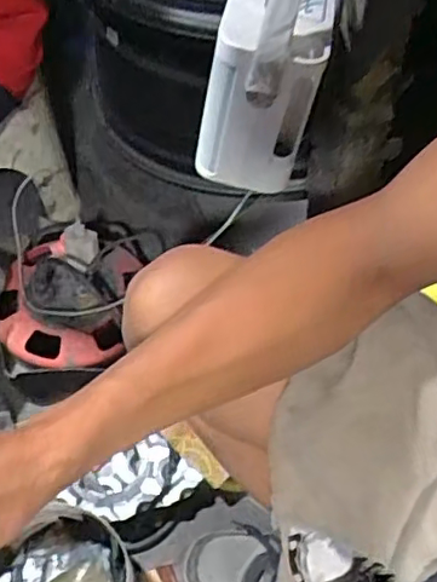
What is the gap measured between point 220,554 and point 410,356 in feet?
1.149

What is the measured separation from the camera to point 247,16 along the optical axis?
22.68 inches

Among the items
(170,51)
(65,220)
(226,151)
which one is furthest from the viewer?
(65,220)

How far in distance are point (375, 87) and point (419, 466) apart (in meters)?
0.356

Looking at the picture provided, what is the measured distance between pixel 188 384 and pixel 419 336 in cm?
18.7

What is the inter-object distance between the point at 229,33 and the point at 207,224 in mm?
460

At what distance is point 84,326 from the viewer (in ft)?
2.669

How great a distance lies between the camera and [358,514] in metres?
0.508

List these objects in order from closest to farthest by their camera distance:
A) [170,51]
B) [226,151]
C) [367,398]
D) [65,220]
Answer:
[367,398] < [226,151] < [170,51] < [65,220]

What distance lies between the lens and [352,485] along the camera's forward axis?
500mm

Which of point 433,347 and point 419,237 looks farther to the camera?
point 433,347

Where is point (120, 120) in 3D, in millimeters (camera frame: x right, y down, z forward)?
(-160, -278, 1102)

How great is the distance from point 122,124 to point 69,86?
126mm

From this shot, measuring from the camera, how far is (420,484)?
0.482 meters

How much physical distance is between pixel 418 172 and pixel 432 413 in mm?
176

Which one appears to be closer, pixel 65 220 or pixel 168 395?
pixel 168 395

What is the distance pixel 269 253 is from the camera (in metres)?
0.442

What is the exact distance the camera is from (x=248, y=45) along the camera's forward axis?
0.554 m

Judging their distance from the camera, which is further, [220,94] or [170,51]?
[170,51]

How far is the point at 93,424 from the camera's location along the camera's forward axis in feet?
1.245

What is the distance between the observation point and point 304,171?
0.714 metres

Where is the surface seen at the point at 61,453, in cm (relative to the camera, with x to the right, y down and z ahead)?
(-8.6, 8.8, 37.2)

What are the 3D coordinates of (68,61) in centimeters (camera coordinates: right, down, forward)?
(-25.4, -38.9, 114.0)
